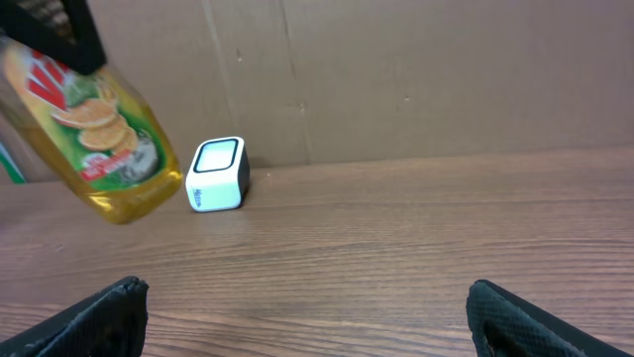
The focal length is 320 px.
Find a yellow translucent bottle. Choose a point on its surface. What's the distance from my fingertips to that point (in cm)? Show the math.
Where the fingertips would meet: at (313, 295), depth ≈ 9.5 cm
Yellow translucent bottle: at (80, 115), depth ≈ 17.0 cm
Forward = object depth - fingertip depth = 17.0 - 9.5 = 7.5 cm
Right of the fingertips ≈ -12.5 cm
Down from the fingertips ≈ -6.8 cm
Distance = √(forward² + right² + down²) = √(7.5² + (-12.5)² + (-6.8)²) = 16.1 cm
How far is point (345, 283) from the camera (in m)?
0.351
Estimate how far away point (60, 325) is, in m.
0.065
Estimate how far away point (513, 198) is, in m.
0.445
